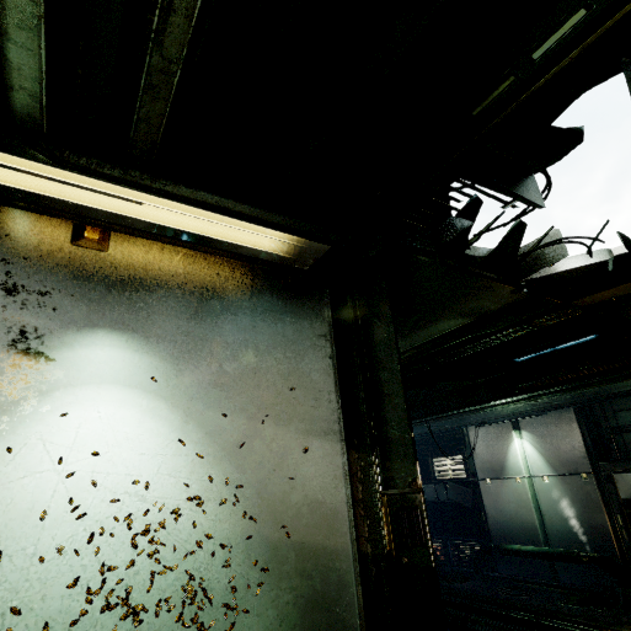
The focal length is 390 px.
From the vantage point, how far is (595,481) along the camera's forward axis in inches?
408

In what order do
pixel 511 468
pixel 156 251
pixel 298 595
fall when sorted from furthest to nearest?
pixel 511 468, pixel 156 251, pixel 298 595

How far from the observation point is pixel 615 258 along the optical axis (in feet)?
12.6

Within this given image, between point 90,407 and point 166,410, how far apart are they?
11.0 inches

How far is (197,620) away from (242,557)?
0.92 ft

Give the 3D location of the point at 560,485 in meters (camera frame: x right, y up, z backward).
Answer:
(6.61, -4.66, -10.99)

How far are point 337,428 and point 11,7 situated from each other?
1.87 m

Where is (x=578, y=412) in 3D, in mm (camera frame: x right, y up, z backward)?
(6988, -2643, -10979)

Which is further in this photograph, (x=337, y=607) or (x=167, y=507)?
(x=337, y=607)

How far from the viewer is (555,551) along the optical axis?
1031 centimetres

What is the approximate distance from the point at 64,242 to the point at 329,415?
4.65 ft

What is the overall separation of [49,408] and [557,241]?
3975mm

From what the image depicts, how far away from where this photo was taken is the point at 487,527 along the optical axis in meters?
12.4

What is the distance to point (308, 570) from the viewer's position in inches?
62.6

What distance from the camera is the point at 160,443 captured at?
4.82 ft

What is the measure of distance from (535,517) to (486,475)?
173cm

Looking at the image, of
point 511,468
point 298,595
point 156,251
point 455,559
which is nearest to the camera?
point 298,595

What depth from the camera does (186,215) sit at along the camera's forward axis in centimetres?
177

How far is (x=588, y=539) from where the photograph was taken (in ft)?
33.6

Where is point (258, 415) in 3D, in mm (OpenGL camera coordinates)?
(-263, -455, -1747)

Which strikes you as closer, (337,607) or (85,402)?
(85,402)

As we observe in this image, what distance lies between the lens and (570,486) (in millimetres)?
10804

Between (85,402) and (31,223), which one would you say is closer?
(85,402)
